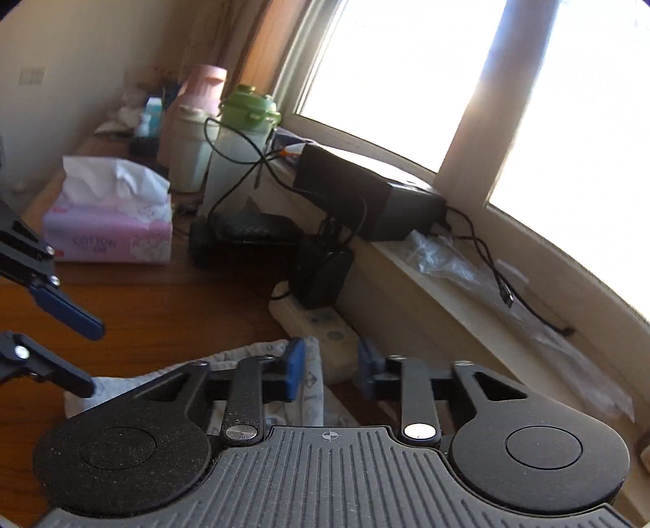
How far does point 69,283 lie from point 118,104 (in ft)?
3.765

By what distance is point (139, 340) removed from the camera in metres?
0.223

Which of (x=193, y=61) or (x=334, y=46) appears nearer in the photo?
(x=334, y=46)

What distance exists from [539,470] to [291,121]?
88.4 cm

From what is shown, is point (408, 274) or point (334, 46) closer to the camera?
point (408, 274)

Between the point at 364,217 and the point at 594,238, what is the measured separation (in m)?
0.251

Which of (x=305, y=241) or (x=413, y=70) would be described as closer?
(x=305, y=241)

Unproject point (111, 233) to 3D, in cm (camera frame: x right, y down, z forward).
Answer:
(-23.6, -4.5, 26.3)

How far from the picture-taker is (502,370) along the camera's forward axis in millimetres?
180

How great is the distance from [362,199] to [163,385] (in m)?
0.237

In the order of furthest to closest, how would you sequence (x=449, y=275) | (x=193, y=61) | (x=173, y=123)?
(x=193, y=61), (x=173, y=123), (x=449, y=275)

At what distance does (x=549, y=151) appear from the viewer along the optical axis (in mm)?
263

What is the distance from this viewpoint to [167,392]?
73 millimetres

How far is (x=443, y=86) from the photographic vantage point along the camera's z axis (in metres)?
0.397

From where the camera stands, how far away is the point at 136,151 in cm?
60.5

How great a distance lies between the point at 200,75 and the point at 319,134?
311mm

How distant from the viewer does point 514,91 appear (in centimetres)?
27.1

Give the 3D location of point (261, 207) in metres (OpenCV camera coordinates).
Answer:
(-0.106, -0.102, 0.443)

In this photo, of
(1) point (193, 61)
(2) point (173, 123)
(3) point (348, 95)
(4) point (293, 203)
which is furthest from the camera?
(1) point (193, 61)

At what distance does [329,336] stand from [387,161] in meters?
0.343

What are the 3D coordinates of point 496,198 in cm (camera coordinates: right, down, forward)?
(19.7, -9.3, 32.0)

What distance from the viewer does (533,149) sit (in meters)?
0.278

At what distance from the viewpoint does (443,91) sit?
39.8 centimetres
